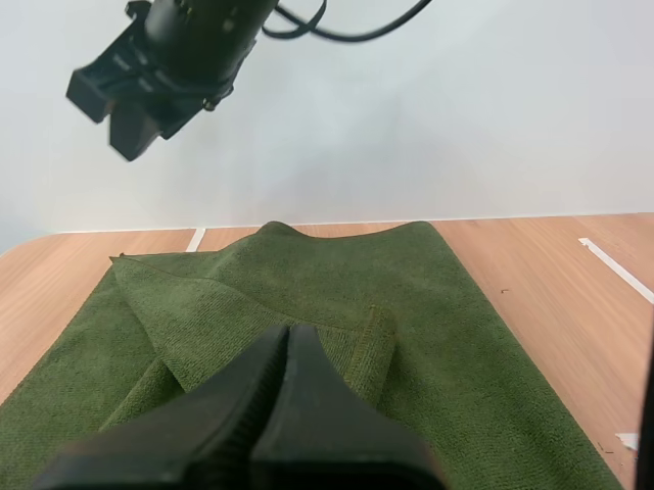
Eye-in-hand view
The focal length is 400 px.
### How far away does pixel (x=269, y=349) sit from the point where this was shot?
3.7 in.

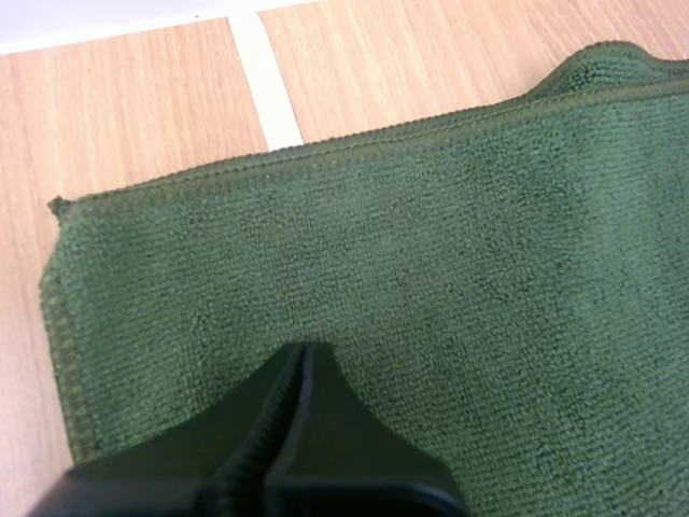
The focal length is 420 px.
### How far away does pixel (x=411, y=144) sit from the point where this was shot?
5.8 in.

